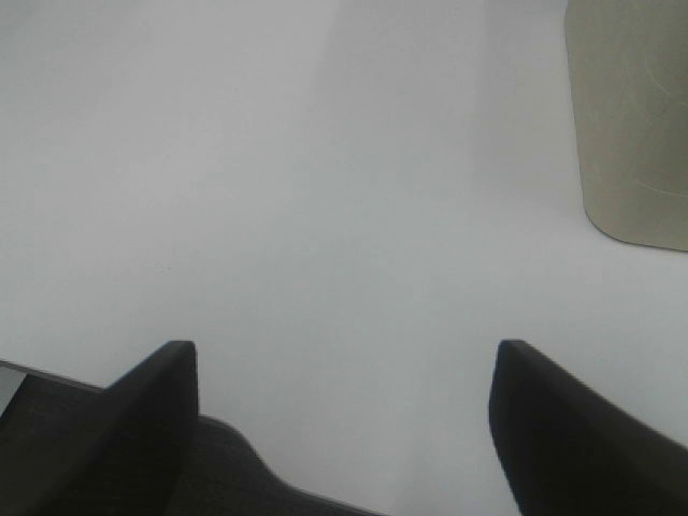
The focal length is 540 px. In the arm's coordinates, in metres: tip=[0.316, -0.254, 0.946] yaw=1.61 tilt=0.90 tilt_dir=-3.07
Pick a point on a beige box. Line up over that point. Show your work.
Beige box: at (634, 119)
Where the gripper would land: (350, 486)
Error right in the picture ~ 0.184 m
Error up in the picture ~ 0.204 m
Picture right, in the arm's axes = (cos(yaw), sin(yaw)) = (cos(1.61), sin(1.61)) = (-0.039, 0.999)
Picture up, in the arm's axes = (-sin(yaw), cos(yaw)) = (-0.999, -0.039)
Move = error right * picture right + error up * picture up = 0.184 * (-0.039, 0.999) + 0.204 * (-0.999, -0.039) = (-0.211, 0.176) m
Goal = tip + move = (0.316, -0.254) + (-0.211, 0.176) = (0.105, -0.078) m
Distance to move = sqrt((-0.211)**2 + 0.176**2) = 0.275 m
Lined up before the move (within 0.02 m)? 0.275 >= 0.02, so no
